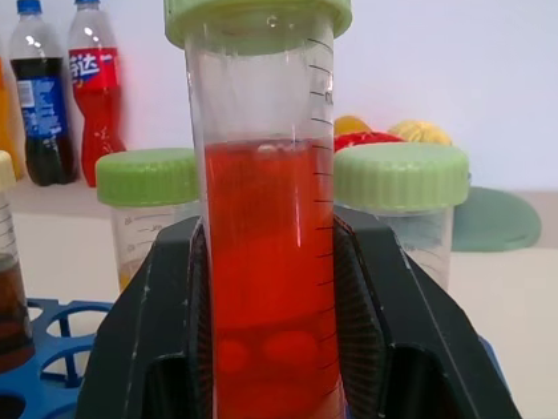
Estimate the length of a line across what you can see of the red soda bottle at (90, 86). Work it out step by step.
Actual span ≈ 5.7 cm
Endpoints: (74, 88), (119, 84)
Span in the image = √((119 − 74)² + (88 − 84)²) = 45 px
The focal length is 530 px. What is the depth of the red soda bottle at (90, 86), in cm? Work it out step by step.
Distance = focal length × actual span ÷ span in the image = 530 × 5.7 ÷ 45 = 67.1 cm
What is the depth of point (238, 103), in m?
0.086
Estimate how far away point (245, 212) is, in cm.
8.8
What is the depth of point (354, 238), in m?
0.089
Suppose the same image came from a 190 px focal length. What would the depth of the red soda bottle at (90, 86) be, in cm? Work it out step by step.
Distance = focal length × actual span ÷ span in the image = 190 × 5.7 ÷ 45 = 24.1 cm
